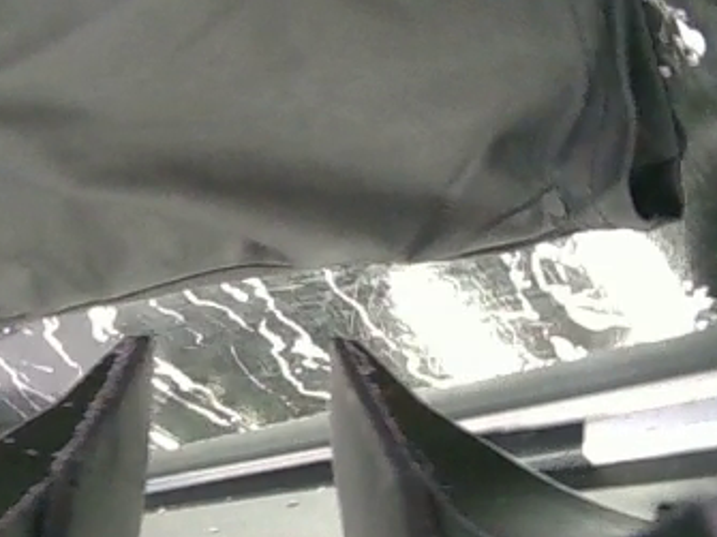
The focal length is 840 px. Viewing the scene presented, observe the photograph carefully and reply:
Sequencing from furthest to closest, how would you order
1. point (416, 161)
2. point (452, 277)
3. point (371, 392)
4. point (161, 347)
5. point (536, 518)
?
point (161, 347)
point (452, 277)
point (416, 161)
point (371, 392)
point (536, 518)

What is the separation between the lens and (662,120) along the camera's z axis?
0.194m

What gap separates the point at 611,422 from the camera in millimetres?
295

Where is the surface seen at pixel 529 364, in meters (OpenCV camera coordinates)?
(0.052, 0.030, 0.271)

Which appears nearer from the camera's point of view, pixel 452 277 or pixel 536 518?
pixel 536 518

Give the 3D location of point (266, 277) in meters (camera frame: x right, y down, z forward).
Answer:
(-0.030, 0.003, 0.268)

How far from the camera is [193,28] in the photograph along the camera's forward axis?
20.3 centimetres

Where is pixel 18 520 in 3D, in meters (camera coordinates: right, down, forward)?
(-0.029, 0.022, 0.069)

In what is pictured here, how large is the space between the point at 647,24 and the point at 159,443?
275mm

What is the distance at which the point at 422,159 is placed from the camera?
0.219 metres

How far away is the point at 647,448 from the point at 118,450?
0.736 ft

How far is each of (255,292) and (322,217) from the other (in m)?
0.046

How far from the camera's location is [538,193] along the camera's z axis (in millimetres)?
219

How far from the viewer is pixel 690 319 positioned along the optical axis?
240 mm

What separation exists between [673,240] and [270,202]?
0.350 feet

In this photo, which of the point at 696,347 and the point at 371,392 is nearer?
the point at 371,392

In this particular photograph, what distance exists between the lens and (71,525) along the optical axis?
0.259ft

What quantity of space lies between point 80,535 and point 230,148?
16.0 cm

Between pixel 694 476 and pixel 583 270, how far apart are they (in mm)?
90

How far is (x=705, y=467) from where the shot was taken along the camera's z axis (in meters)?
0.278

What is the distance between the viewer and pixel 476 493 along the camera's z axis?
0.083m

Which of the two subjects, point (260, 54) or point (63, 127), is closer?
point (260, 54)

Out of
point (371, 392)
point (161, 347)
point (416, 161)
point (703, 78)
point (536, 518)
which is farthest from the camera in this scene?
point (161, 347)
